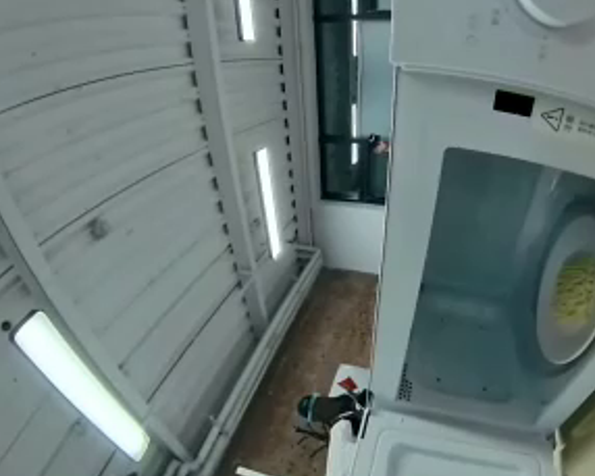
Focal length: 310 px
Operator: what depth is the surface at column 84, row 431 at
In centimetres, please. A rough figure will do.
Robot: Close to 157 centimetres.
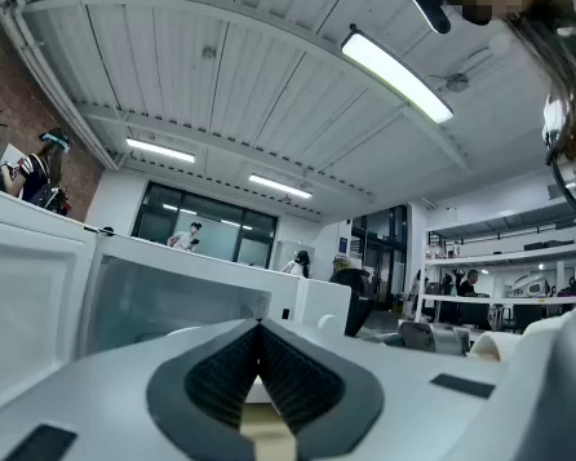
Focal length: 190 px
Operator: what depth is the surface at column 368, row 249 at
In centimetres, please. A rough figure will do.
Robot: Close to 475 centimetres.
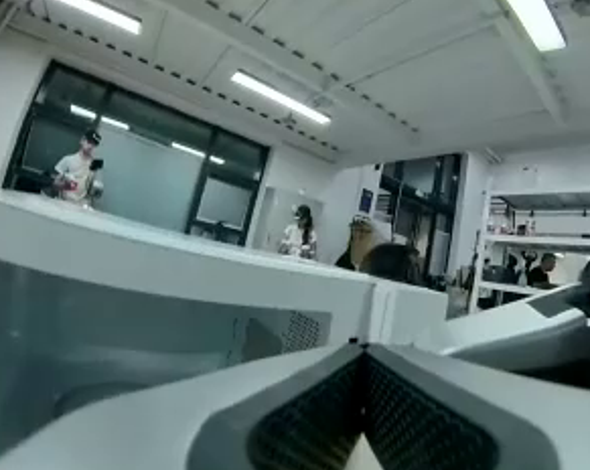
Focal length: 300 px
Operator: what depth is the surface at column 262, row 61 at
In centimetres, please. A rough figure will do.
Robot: Close to 300 centimetres.
